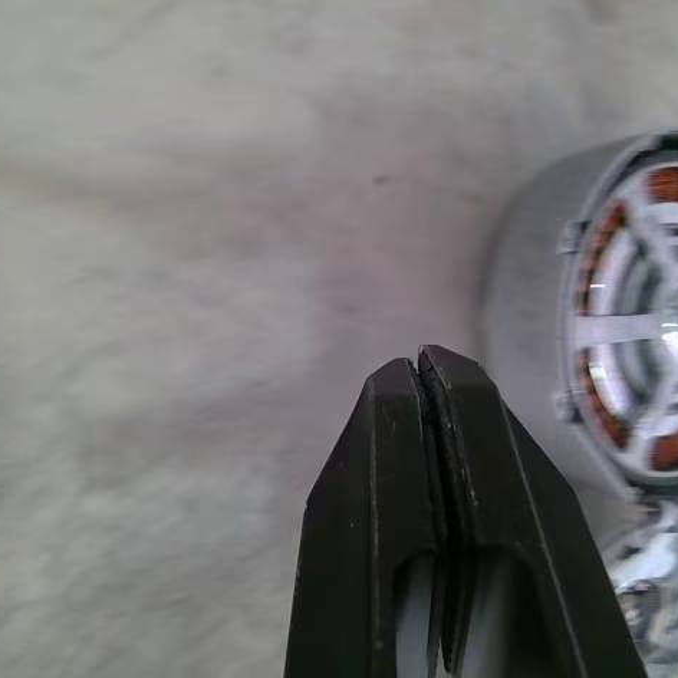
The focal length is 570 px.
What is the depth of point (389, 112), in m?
0.130
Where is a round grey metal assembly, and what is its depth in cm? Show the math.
Location: (635, 318)
Opposite edges: (634, 138), (634, 496)
Size in the image = 496 − 138 = 358 px
Real size ≈ 8.6 cm
Depth = focal length × real size ÷ size in the image = 570 × 8.6 ÷ 358 = 13.7 cm
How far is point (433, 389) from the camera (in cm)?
8.0
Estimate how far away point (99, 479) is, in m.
0.104
